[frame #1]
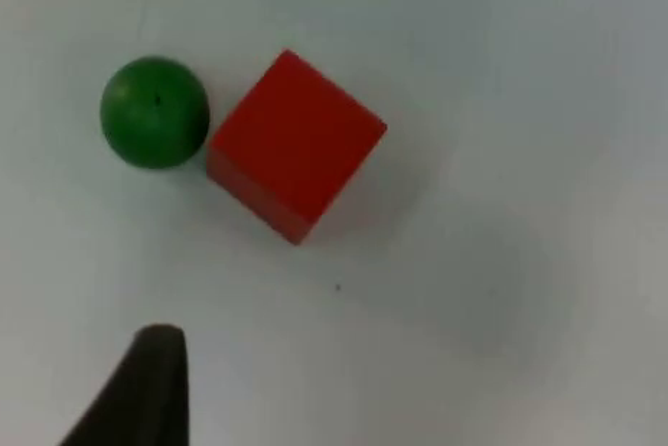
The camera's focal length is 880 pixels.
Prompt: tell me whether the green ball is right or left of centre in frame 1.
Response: Left.

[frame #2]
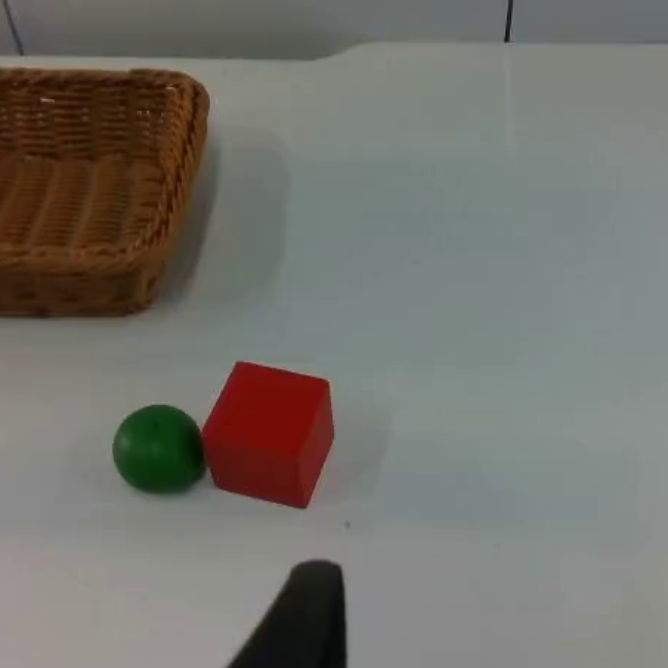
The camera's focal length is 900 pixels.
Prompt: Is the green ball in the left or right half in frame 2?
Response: Left.

